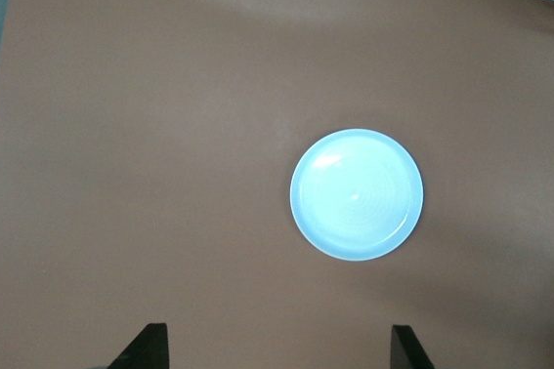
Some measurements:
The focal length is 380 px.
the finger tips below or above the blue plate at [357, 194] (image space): Below.
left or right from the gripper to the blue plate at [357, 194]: Right.
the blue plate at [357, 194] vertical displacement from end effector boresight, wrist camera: Up 0.041m.
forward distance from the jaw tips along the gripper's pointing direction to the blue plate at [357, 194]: 0.384m.
